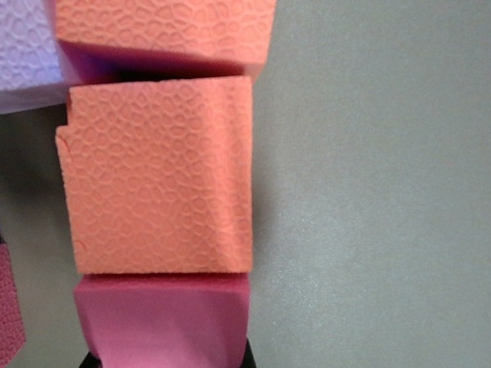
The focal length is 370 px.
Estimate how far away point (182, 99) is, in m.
0.10
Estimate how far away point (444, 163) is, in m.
0.16
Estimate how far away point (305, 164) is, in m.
0.16
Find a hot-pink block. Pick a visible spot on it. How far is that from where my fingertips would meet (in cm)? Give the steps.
Where the fingertips would meet: at (173, 366), depth ≈ 16.4 cm
Hot-pink block: at (165, 333), depth ≈ 12.5 cm
Forward = object depth − fingertip depth = 12.5 − 16.4 = -3.9 cm
Right of the fingertips ≈ 0.0 cm
Down from the fingertips ≈ -2.6 cm
Straight-line distance = √(forward² + right² + down²) = √((-3.9)² + 0.0² + (-2.6)²) = 4.7 cm
